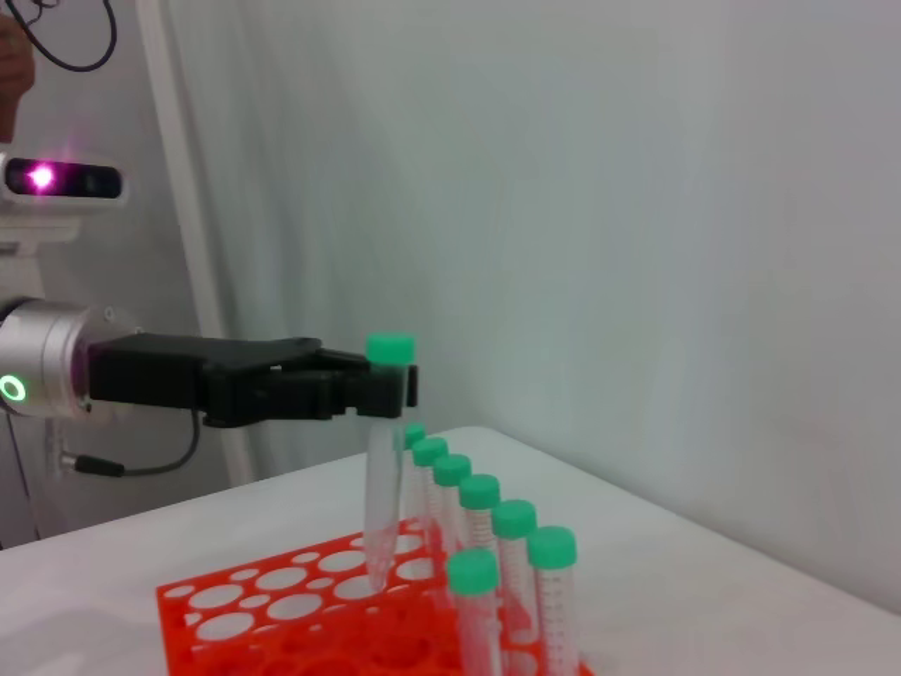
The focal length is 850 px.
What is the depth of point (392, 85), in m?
0.89
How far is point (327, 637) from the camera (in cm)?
43.2
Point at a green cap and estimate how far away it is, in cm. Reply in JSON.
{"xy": [552, 542], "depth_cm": 35.1}
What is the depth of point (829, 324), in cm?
49.7
